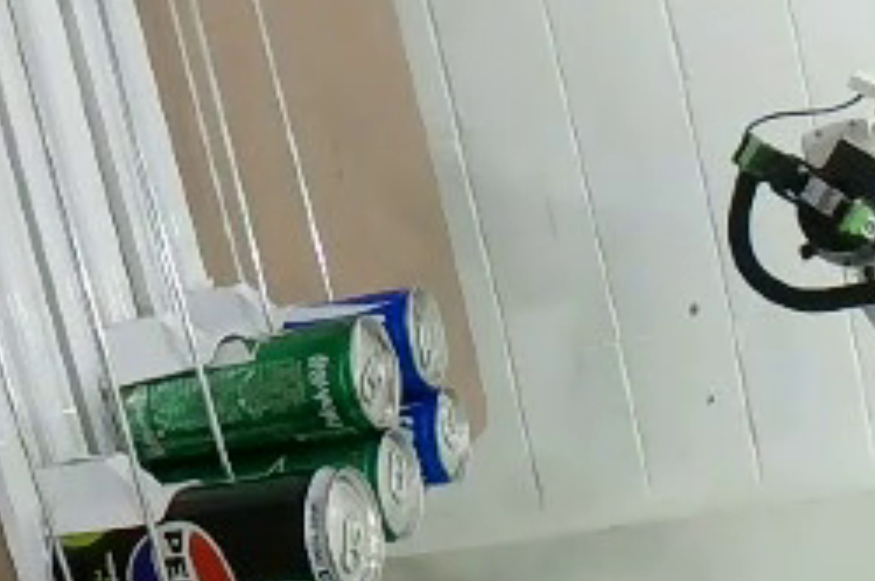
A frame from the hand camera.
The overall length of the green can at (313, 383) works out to five inches.
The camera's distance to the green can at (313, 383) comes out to twenty-one inches.
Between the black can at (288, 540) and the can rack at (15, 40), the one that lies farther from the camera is the can rack.
